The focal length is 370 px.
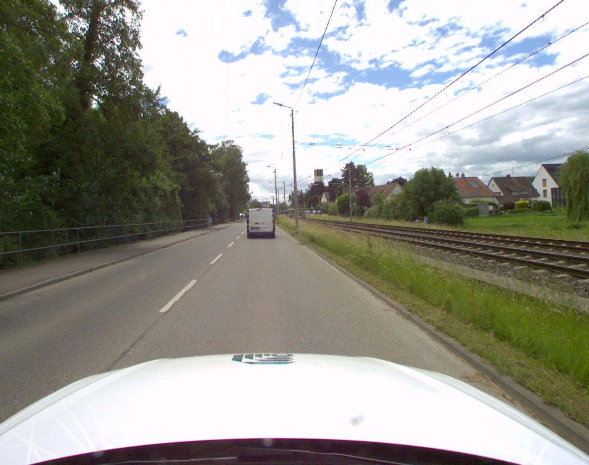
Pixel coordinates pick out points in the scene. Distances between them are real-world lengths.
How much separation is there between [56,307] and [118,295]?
1.18 metres

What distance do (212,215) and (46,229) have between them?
1927 inches

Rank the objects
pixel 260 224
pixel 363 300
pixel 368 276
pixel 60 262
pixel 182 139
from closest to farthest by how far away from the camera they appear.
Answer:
1. pixel 363 300
2. pixel 368 276
3. pixel 60 262
4. pixel 260 224
5. pixel 182 139

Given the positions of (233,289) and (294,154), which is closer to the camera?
(233,289)

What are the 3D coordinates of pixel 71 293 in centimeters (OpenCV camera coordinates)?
(-487, 132, 775)

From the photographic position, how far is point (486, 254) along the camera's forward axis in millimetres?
12384

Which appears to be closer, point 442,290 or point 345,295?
point 442,290

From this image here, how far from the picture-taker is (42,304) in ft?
22.3

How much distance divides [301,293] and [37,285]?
6.31m

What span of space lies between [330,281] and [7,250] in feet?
34.8

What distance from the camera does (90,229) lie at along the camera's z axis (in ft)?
56.1

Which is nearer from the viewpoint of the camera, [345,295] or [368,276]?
[345,295]

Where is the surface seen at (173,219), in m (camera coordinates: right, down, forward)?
(-11.02, -1.10, 32.47)

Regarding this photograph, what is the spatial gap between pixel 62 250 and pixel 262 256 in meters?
8.89

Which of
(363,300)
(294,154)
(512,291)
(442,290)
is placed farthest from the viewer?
(294,154)

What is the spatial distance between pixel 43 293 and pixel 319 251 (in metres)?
9.61

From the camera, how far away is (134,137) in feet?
56.6

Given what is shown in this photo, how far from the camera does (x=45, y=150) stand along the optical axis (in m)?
14.3

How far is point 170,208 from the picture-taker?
1259 inches

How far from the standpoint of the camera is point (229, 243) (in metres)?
20.8

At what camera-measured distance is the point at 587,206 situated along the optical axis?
57.3 metres

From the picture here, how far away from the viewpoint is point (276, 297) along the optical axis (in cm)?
692

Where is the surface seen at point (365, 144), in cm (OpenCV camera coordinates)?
(474, -601, 2612)
